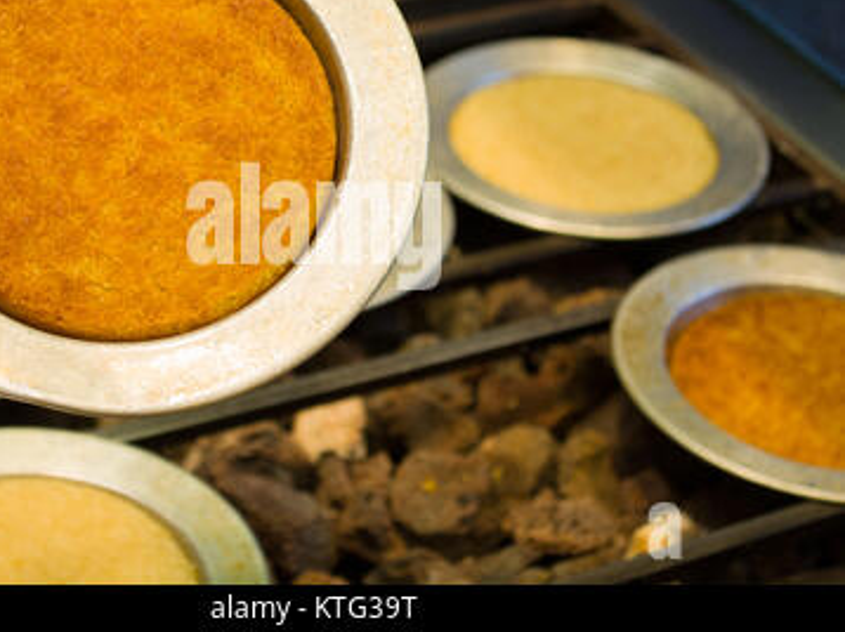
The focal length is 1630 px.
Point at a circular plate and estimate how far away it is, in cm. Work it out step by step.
Pixel: (617, 69)
Endpoints: (430, 100), (765, 166)
Size in pixels = √((765 − 430)² + (166 − 100)²) = 341 px
Real size ≈ 20.2 cm
Depth = focal length × real size / size in pixels = 1630 × 20.2 / 341 = 96.6 cm
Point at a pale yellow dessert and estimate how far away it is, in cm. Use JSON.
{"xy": [24, 538], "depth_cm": 69.1}
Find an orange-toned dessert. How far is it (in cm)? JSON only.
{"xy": [114, 137], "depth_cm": 49.9}
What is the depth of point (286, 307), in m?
0.499
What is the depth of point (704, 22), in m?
1.032
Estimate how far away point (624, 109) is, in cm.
98.9
